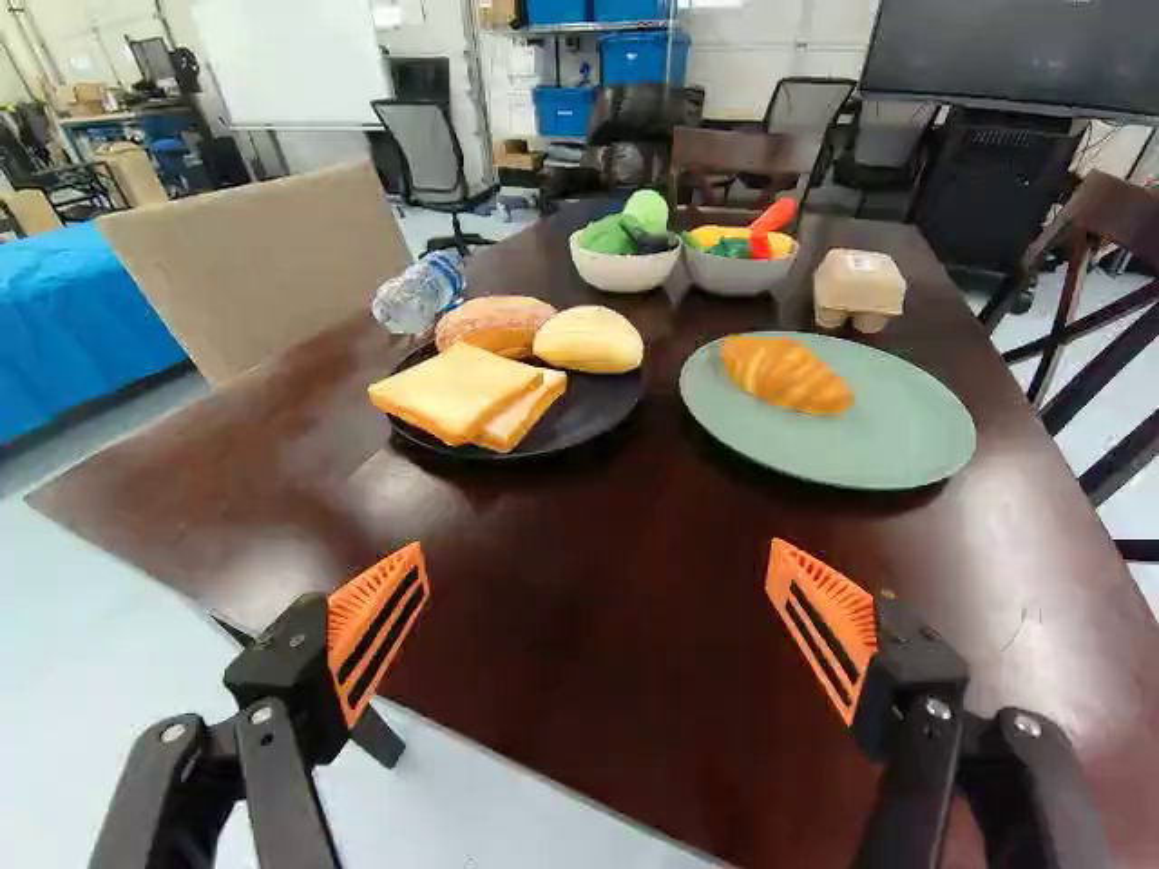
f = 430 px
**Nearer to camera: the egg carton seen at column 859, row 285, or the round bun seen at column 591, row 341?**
the round bun

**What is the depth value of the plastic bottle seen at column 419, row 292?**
52.6 centimetres

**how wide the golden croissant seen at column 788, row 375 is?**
6.7 centimetres

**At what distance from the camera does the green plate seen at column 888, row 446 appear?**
36.6 centimetres

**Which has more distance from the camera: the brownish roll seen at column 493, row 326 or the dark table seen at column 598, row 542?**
the brownish roll

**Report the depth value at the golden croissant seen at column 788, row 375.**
40.5 centimetres

